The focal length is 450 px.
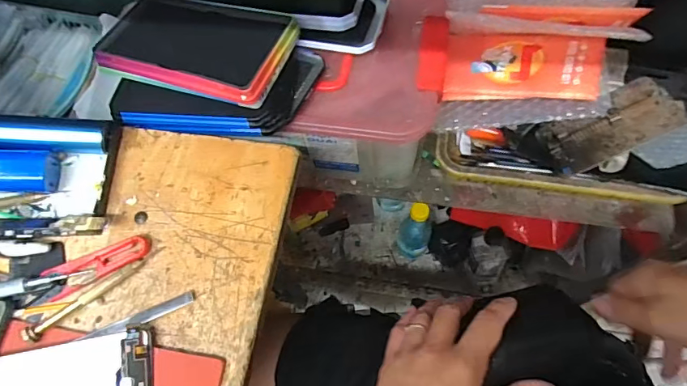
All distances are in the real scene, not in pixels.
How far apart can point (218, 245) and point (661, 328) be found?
335 mm

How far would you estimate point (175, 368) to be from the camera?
0.32 m

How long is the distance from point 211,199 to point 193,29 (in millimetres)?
181

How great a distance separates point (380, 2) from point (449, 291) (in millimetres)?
614

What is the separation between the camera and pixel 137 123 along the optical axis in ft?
1.34

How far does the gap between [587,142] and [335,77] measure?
257mm

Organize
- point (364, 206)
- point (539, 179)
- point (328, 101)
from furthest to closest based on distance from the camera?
point (364, 206) > point (539, 179) > point (328, 101)

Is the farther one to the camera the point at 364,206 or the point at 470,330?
the point at 364,206

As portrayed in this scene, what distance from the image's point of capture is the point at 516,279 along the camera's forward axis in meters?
0.92

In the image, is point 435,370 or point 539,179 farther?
point 539,179

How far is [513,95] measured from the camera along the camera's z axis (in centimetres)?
47.1

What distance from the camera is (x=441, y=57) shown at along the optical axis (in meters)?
0.44

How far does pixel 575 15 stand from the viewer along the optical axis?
18.47 inches

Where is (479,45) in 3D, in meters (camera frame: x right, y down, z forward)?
(0.152, -0.166, 0.507)

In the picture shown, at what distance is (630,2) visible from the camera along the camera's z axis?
0.45 metres

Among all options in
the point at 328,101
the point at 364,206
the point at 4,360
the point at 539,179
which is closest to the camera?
the point at 4,360

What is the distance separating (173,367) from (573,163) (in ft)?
1.31

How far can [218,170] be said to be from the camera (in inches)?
15.20

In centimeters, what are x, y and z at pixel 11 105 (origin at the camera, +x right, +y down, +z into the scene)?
(-39.1, -10.3, 52.1)

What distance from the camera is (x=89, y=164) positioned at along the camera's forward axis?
39.2 cm

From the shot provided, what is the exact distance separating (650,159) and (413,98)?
23.8 centimetres

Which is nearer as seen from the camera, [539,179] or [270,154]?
[270,154]

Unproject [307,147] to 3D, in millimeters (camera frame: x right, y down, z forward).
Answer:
(-40, -50, 492)
